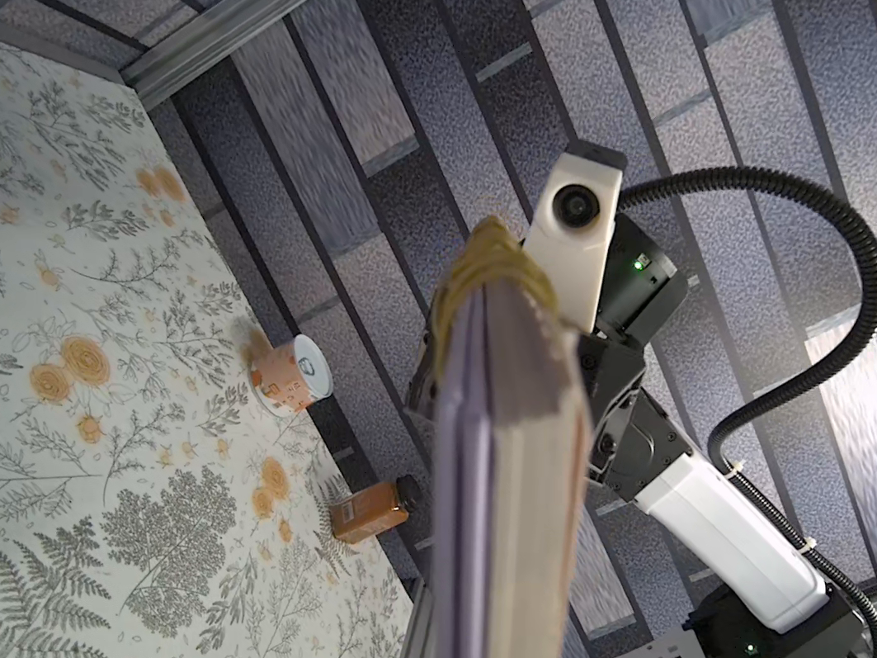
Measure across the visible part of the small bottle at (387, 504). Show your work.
Physical size ≈ 11.1 cm
Edge pixels: (332, 528), (417, 491)
Apparent size = √((417 - 332)² + (528 - 491)²) = 93 px
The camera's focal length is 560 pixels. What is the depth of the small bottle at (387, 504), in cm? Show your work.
Depth = focal length · physical size / apparent size = 560 · 11.1 / 93 = 66.8 cm
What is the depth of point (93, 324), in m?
0.45
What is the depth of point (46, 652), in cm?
32.1
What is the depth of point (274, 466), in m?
0.61
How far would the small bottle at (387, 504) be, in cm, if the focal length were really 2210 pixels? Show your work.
Depth = focal length · physical size / apparent size = 2210 · 11.1 / 93 = 263.8 cm
